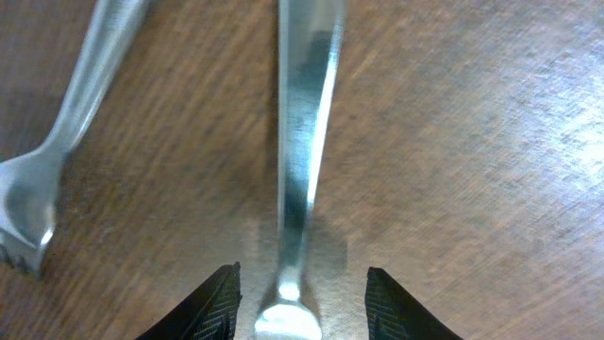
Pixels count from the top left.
Is the tool tip left of the metal utensil near (30, 173)? Answer: Nope.
Please report the distance between the lens and the metal utensil near (30, 173). (Unit: m) Reply in plain English. Answer: 0.107 meters or so.
Is the metal utensil near (30, 173) higher or lower than the gripper's aim point in the wrist camera, and by what distance in m? Reply in plain English. Answer: 0.025 meters up relative to the gripper axis.
